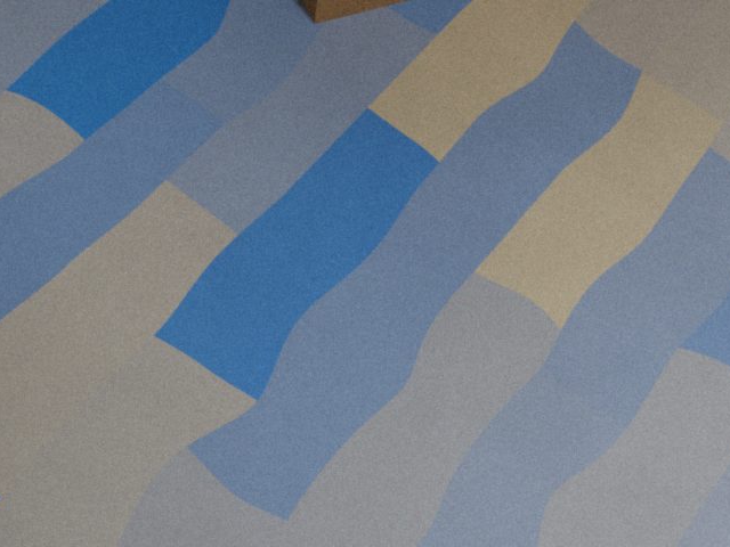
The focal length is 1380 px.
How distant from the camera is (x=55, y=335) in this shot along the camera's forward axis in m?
0.531

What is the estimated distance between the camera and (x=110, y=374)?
525 millimetres

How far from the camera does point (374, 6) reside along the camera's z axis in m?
0.627

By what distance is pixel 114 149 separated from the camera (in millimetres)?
575

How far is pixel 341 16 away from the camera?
2.046ft

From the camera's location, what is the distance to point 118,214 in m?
0.560

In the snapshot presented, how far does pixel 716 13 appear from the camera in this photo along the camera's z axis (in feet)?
2.142
